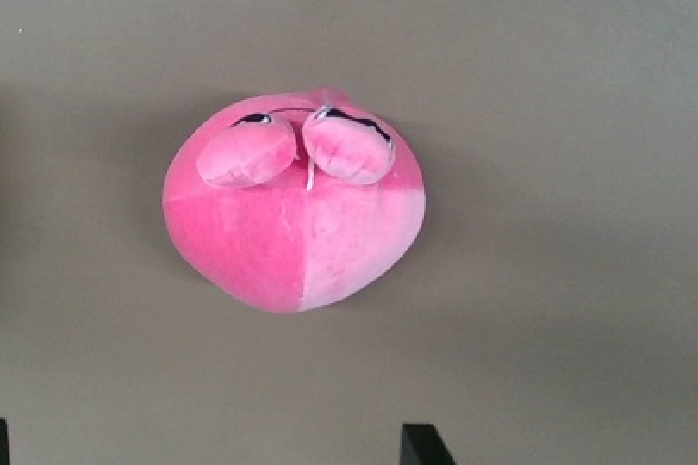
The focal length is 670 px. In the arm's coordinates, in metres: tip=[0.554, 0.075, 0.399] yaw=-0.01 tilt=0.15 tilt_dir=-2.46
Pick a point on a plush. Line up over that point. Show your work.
Plush: at (295, 190)
Where the gripper would land: (281, 205)
Error right in the picture ≈ 0.009 m
Error up in the picture ≈ 0.010 m
Picture right, in the arm's axes = (cos(yaw), sin(yaw)) = (cos(-0.01), sin(-0.01)) = (1.000, -0.010)
Picture up, in the arm's axes = (-sin(yaw), cos(yaw)) = (0.010, 1.000)
Move = error right × picture right + error up × picture up = 0.009 × (1.000, -0.010) + 0.010 × (0.010, 1.000) = (0.009, 0.010) m
Target = tip + move = (0.554, 0.075) + (0.009, 0.010) = (0.563, 0.085) m
Length of the move = √(0.009² + 0.010²) = 0.013 m
Already lined up (within 0.02 m)? 0.013 < 0.02, so yes
